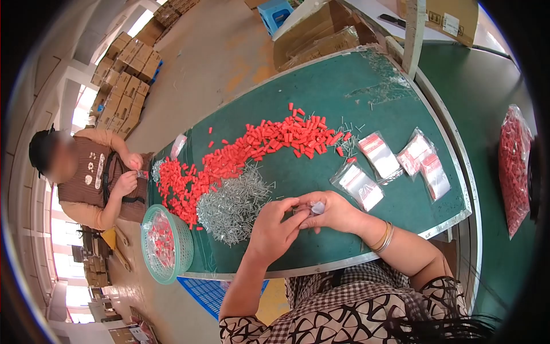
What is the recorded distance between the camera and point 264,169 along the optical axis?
46.1cm

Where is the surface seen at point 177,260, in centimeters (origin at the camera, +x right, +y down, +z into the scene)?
(-27.6, 23.0, 40.6)

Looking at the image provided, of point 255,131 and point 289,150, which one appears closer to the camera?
point 289,150

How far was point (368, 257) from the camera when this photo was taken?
1.030ft

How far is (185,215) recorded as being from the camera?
53.4 centimetres

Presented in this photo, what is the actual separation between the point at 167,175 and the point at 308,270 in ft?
2.080

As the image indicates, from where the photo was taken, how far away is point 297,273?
14.59 inches

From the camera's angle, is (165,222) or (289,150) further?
(165,222)

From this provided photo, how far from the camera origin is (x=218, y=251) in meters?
0.473

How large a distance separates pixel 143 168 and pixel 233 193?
2.264 ft

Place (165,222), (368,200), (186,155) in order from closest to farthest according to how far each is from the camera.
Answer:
(368,200) → (165,222) → (186,155)

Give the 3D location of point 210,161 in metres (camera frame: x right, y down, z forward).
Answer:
(-0.205, -0.058, 0.537)

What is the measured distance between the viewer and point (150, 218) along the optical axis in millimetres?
530

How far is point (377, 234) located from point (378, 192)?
101 mm

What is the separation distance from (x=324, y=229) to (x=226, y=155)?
1.143 feet

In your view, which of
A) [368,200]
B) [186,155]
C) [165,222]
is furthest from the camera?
[186,155]

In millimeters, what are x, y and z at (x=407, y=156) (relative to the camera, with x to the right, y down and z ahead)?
(286, -50, 296)

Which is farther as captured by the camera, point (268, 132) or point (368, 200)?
point (268, 132)

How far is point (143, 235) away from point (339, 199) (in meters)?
0.695

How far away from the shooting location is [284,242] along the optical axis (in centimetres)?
29.2

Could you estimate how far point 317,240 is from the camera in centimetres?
36.6

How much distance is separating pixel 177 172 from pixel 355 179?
0.609 meters

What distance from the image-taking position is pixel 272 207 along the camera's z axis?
11.60 inches
